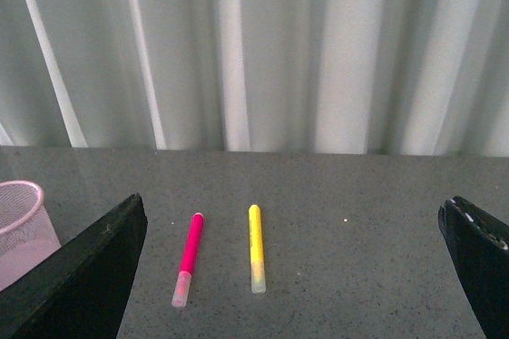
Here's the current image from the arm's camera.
So is the pink pen at (188, 262) left of the fingers, or right of them?
left
wrist cam says up or down from the gripper's centerline for the pink pen at (188, 262)?
down
How far does the hand need to go straight ahead to be even with the pink pen at (188, 262) (meters)?
0.214
